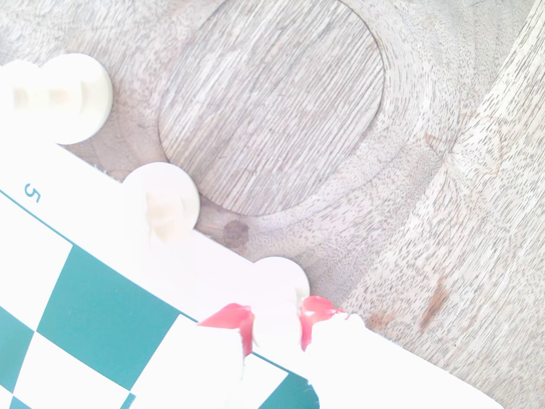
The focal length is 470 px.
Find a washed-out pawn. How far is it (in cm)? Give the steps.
Location: (160, 182)
Edge pixels: (149, 163), (186, 237)
Apparent size = sqrt((186 - 149)^2 + (237 - 163)^2) = 83 px
Physical size: about 2.2 cm
Depth = focal length * physical size / apparent size = 470 * 2.2 / 83 = 12.5 cm
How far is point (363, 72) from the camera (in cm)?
11.4
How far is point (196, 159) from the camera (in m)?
0.121
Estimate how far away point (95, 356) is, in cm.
13.5
